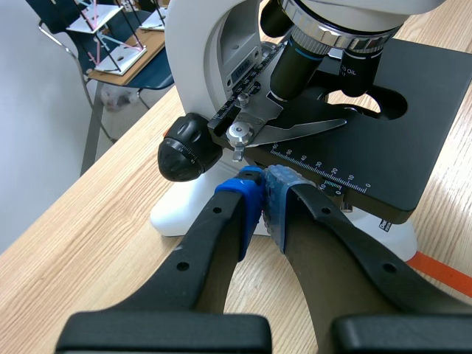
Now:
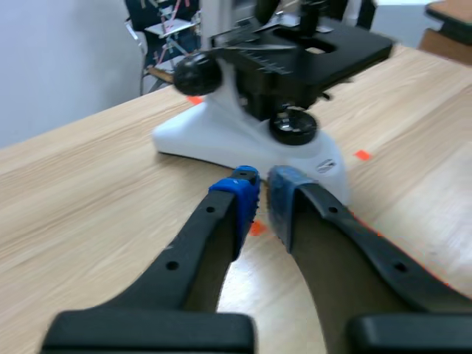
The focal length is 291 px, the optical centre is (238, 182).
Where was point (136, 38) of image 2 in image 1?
[60, 44]
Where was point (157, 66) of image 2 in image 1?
[97, 68]
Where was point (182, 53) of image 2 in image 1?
[119, 44]
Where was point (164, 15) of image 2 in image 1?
[81, 4]
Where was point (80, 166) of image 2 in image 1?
[76, 283]
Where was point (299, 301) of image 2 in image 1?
out of view
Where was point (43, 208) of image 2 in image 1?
out of view
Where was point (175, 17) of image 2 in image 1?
[98, 2]
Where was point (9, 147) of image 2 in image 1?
out of view
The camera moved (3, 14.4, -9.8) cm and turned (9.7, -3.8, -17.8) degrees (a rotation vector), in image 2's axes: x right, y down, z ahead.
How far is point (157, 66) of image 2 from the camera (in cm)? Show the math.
Same point in image 1: (97, 68)
Lens distortion: small
Corrected for the turn = (97, 68) rotated by (-9.7, 3.8, 17.8) degrees = (158, 92)
Shift in y = 92 − 66 = 26 px
Pixels from centre = 92 − 182 = -90 px
Depth = (focal length × move down − pixels from centre × move ahead) / shift = (291 × 14.4 − (-90) × (-9.8)) / 26 = (4190.4 − 882) / 26 = 3308.4 / 26 = 127.2 cm
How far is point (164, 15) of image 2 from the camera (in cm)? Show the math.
Same point in image 1: (81, 4)
Lens distortion: small
Corrected for the turn = (81, 4) rotated by (-9.7, 3.8, 17.8) degrees = (165, 38)
Shift in y = 38 − 15 = 23 px
Pixels from centre = 38 − 182 = -144 px
Depth = (focal length × move down − pixels from centre × move ahead) / shift = (291 × 14.4 − (-144) × (-9.8)) / 23 = (4190.4 − 1411.2) / 23 = 2779.2 / 23 = 120.8 cm
